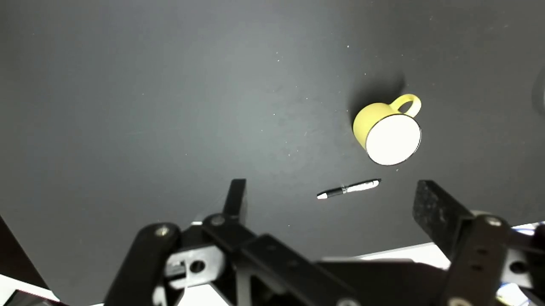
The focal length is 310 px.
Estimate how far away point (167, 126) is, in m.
0.568
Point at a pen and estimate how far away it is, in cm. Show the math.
Pixel: (349, 188)
Endpoints: (317, 197), (380, 181)
Apparent size = sqrt((380 - 317)**2 + (197 - 181)**2) = 65 px
Physical size ~ 13.8 cm
Distance from the camera = focal length * physical size / apparent size = 310 * 13.8 / 65 = 65.8 cm
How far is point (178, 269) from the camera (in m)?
0.111
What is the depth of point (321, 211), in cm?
68.6
